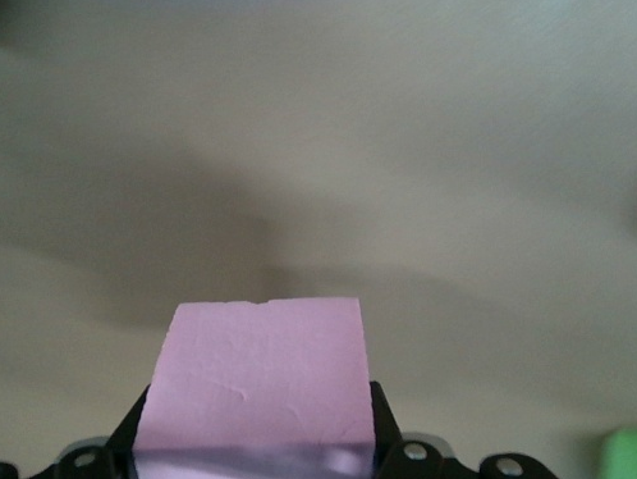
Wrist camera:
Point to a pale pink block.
(262, 391)

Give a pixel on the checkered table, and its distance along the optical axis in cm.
No checkered table in this image

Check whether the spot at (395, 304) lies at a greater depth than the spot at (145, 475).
Yes

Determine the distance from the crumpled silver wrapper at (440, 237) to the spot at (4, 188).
Crumpled silver wrapper not visible

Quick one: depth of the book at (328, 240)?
Book not visible

